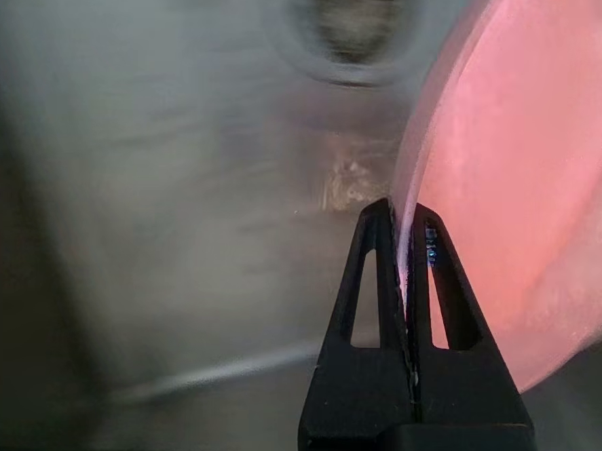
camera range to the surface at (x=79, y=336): 34.5 centimeters
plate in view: Yes
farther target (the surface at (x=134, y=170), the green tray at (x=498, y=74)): Green tray not found
